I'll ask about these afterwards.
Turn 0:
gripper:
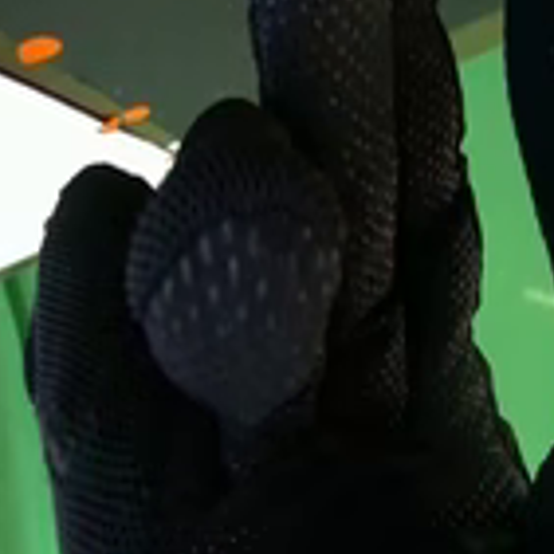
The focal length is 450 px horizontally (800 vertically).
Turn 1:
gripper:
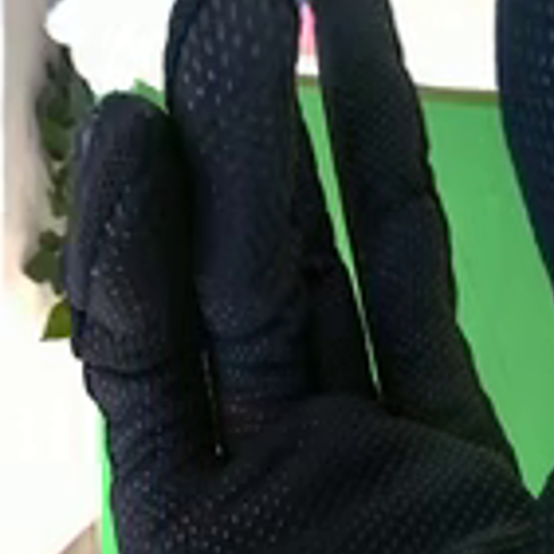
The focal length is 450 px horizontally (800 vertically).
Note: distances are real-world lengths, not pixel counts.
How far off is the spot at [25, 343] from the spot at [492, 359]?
302.3 cm
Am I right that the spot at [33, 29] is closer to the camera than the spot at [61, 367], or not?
Yes
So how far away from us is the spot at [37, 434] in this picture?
312.6 cm
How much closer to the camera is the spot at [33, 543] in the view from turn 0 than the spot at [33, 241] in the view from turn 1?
203.3 cm
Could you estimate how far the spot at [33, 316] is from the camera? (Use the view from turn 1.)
301.2 cm
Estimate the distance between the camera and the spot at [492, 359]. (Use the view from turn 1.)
72.9 cm
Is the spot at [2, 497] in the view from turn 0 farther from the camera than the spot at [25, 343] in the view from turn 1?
No
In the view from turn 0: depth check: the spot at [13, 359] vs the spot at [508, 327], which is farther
The spot at [13, 359]
